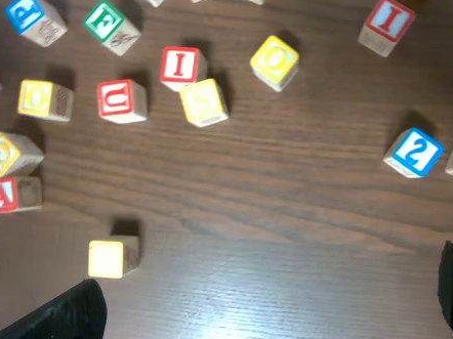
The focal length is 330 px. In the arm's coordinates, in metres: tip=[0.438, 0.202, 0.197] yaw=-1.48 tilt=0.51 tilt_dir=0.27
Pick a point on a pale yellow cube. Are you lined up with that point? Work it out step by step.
Pale yellow cube: at (114, 251)
Where the gripper would land: (285, 232)
Error right in the image: about -0.143 m
Error up in the image: about -0.015 m
Image right, in the arm's axes = (cos(yaw), sin(yaw)) = (cos(-1.48), sin(-1.48)) = (0.091, -0.996)
Image up, in the arm's axes = (-sin(yaw), cos(yaw)) = (0.996, 0.091)
Move = error right * image right + error up * image up = -0.143 * (0.091, -0.996) + (-0.015) * (0.996, 0.091) = (-0.028, 0.141) m
Goal = tip + move = (0.438, 0.202) + (-0.028, 0.141) = (0.410, 0.343) m
Length of the move = sqrt((-0.028)^2 + 0.141^2) = 0.144 m
Lined up (within 0.02 m)? 0.144 >= 0.02, so no
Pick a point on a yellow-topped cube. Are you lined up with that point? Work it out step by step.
Yellow-topped cube: at (276, 59)
Where the gripper would land: (285, 232)
Error right in the image: about -0.006 m
Error up in the image: about 0.142 m
Image right, in the arm's axes = (cos(yaw), sin(yaw)) = (cos(-1.48), sin(-1.48)) = (0.091, -0.996)
Image up, in the arm's axes = (-sin(yaw), cos(yaw)) = (0.996, 0.091)
Move = error right * image right + error up * image up = -0.006 * (0.091, -0.996) + 0.142 * (0.996, 0.091) = (0.141, 0.019) m
Goal = tip + move = (0.438, 0.202) + (0.141, 0.019) = (0.579, 0.221) m
Length of the move = sqrt(0.141^2 + 0.019^2) = 0.142 m
Lined up (within 0.02 m)? 0.142 >= 0.02, so no
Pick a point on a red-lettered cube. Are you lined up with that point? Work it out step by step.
Red-lettered cube: at (120, 94)
Where the gripper would land: (285, 232)
Error right in the image: about -0.139 m
Error up in the image: about 0.117 m
Image right, in the arm's axes = (cos(yaw), sin(yaw)) = (cos(-1.48), sin(-1.48)) = (0.091, -0.996)
Image up, in the arm's axes = (-sin(yaw), cos(yaw)) = (0.996, 0.091)
Move = error right * image right + error up * image up = -0.139 * (0.091, -0.996) + 0.117 * (0.996, 0.091) = (0.104, 0.149) m
Goal = tip + move = (0.438, 0.202) + (0.104, 0.149) = (0.542, 0.351) m
Length of the move = sqrt(0.104^2 + 0.149^2) = 0.182 m
Lined up (within 0.02 m)? 0.182 >= 0.02, so no
